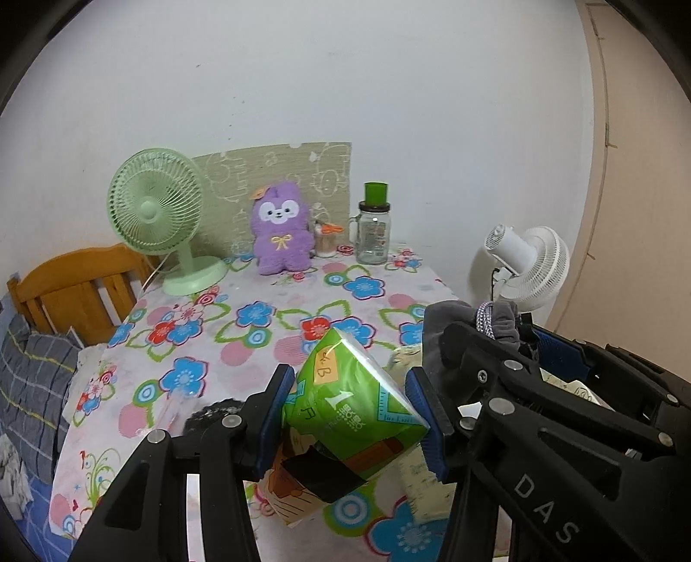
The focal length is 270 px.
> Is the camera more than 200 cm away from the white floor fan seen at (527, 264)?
No.
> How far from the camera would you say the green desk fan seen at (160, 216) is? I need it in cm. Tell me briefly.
Depth: 37.2 cm.
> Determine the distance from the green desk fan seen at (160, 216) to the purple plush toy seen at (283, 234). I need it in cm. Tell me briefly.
They're about 26.7 cm apart.
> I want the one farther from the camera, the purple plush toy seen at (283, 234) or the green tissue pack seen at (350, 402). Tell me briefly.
Farther: the purple plush toy
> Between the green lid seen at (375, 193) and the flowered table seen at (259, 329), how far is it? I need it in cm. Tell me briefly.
Roughly 36.5 cm in a straight line.
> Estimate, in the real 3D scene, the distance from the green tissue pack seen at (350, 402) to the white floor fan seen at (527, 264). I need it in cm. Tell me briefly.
My estimate is 78.7 cm.
